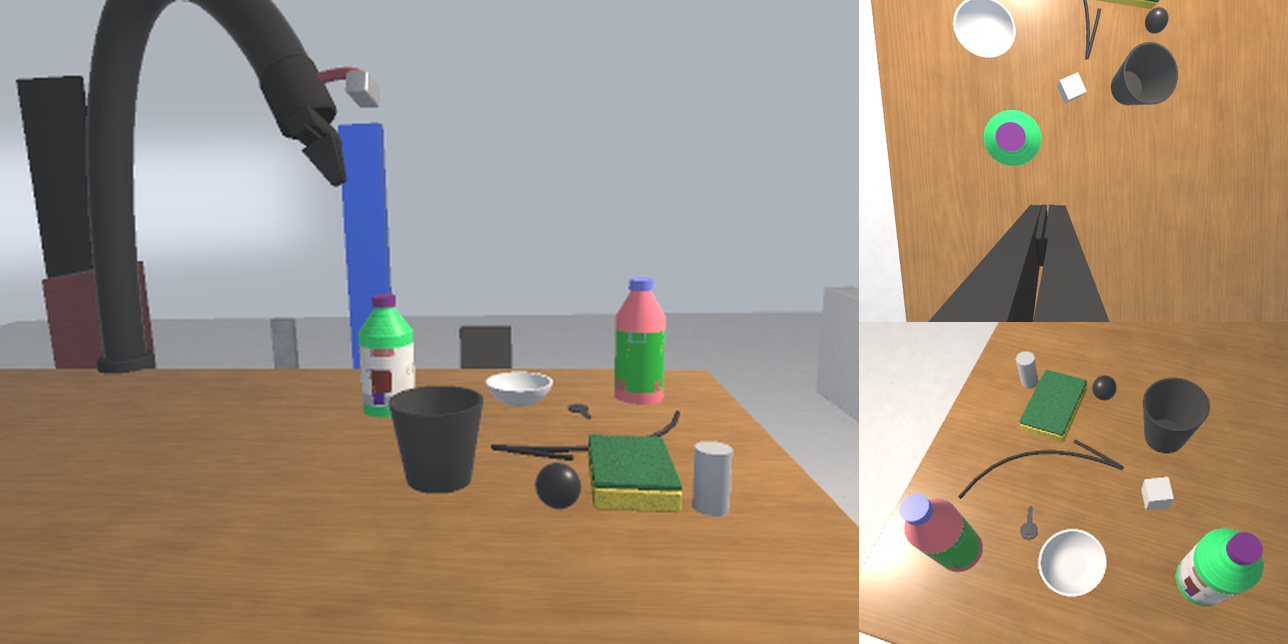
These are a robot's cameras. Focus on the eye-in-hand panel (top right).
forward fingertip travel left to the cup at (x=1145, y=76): 34.6cm.
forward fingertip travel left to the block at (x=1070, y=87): 29.1cm.
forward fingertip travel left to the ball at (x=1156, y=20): 37.4cm.
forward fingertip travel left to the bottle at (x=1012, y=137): 13.5cm.
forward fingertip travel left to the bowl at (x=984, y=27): 33.1cm.
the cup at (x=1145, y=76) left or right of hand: Right.
